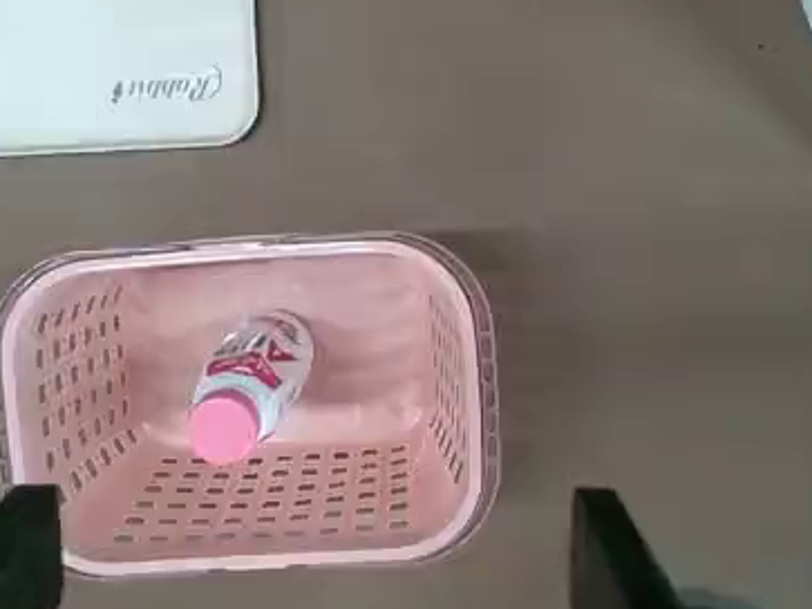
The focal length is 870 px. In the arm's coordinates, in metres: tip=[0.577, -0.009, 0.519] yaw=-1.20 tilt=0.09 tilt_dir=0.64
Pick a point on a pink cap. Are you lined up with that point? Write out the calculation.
Pink cap: pixel (222, 419)
Where the gripper would land: (385, 255)
Offset right in the image ≈ -0.086 m
Offset up in the image ≈ -0.074 m
Image right, in the arm's axes = (cos(yaw), sin(yaw)) = (cos(-1.20), sin(-1.20)) = (0.362, -0.932)
Image up, in the arm's axes = (-sin(yaw), cos(yaw)) = (0.932, 0.362)
Move = offset right × image right + offset up × image up = -0.086 × (0.362, -0.932) + (-0.074) × (0.932, 0.362) = (-0.100, 0.053) m
New position = tip + move = (0.577, -0.009) + (-0.100, 0.053) = (0.477, 0.044) m
Distance to move = √((-0.100)² + 0.053²) = 0.113 m
Lined up (within 0.02 m)? 0.113 ≥ 0.02, so no
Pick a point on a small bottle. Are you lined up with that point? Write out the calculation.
Small bottle: pixel (253, 379)
Where the gripper would land: (385, 255)
Offset right in the image ≈ -0.073 m
Offset up in the image ≈ -0.058 m
Image right, in the arm's axes = (cos(yaw), sin(yaw)) = (cos(-1.20), sin(-1.20)) = (0.362, -0.932)
Image up, in the arm's axes = (-sin(yaw), cos(yaw)) = (0.932, 0.362)
Move = offset right × image right + offset up × image up = -0.073 × (0.362, -0.932) + (-0.058) × (0.932, 0.362) = (-0.080, 0.047) m
New position = tip + move = (0.577, -0.009) + (-0.080, 0.047) = (0.497, 0.038) m
Distance to move = √((-0.080)² + 0.047²) = 0.093 m
Lined up (within 0.02 m)? 0.093 ≥ 0.02, so no
